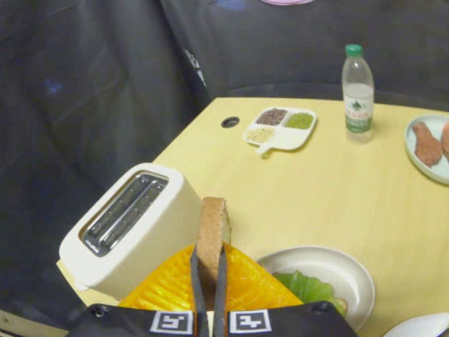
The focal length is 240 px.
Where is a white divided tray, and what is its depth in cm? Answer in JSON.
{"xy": [288, 137], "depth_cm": 50.5}
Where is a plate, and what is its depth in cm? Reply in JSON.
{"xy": [323, 263], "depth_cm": 27.2}
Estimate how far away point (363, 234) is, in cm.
29.2
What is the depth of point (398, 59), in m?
0.446
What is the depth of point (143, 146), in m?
0.835
